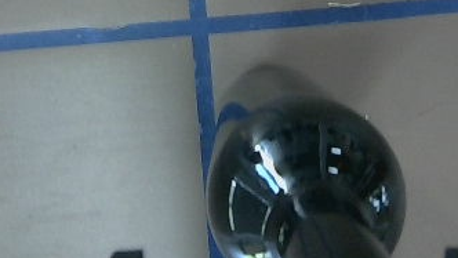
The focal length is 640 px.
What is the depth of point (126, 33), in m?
0.374
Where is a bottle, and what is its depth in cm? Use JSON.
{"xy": [304, 175], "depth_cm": 21.3}
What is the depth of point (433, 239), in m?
0.389
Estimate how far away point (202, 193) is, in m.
0.382
